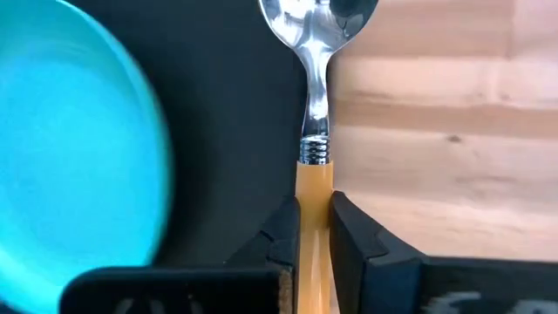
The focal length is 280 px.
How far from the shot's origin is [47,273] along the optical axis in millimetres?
256

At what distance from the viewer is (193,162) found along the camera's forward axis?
8.69 inches

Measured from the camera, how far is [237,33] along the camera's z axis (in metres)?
0.20

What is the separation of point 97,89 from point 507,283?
27.3cm

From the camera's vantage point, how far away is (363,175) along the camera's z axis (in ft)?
0.63

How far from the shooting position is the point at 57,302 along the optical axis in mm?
239

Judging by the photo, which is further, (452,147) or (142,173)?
(142,173)

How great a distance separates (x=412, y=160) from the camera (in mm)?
183

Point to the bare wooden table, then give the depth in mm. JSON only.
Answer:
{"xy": [436, 139], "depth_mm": 178}

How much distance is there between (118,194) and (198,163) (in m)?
0.08

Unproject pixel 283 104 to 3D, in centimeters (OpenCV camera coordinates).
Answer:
(0.0, -3.8, 20.0)

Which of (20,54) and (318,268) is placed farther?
(20,54)

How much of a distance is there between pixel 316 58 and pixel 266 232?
0.06m

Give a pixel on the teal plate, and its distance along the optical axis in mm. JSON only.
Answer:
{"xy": [75, 143], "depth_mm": 243}

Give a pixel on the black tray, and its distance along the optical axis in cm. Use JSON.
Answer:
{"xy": [226, 131], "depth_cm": 21.2}

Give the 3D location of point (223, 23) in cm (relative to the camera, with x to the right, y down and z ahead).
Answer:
(-4.4, -9.8, 20.3)

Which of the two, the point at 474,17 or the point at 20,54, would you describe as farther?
the point at 20,54

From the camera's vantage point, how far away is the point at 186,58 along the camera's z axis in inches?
8.39

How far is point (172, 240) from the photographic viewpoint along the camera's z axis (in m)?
0.23

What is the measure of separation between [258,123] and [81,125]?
0.16 metres
